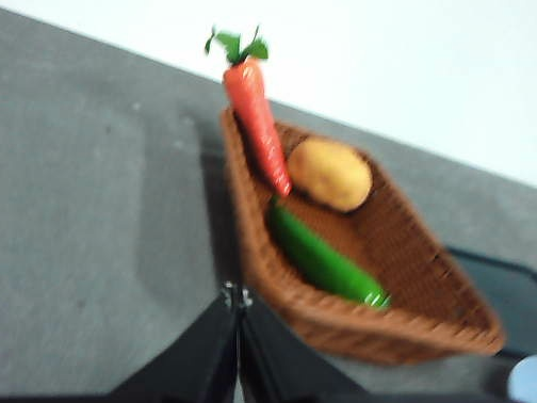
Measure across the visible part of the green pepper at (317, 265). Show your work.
True size ~ 3.2 cm
Endpoints: (307, 279), (332, 248)
Size in the image = sqrt((332 - 307)**2 + (279 - 248)**2) = 40 px
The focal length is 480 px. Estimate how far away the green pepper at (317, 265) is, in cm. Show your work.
Depth = focal length * true size / size in the image = 480 * 3.2 / 40 = 38.4 cm
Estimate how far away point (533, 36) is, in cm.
83.4
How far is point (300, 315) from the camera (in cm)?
28.9
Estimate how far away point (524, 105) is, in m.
0.916
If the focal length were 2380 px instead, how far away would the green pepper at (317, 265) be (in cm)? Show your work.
Depth = focal length * true size / size in the image = 2380 * 3.2 / 40 = 190.4 cm
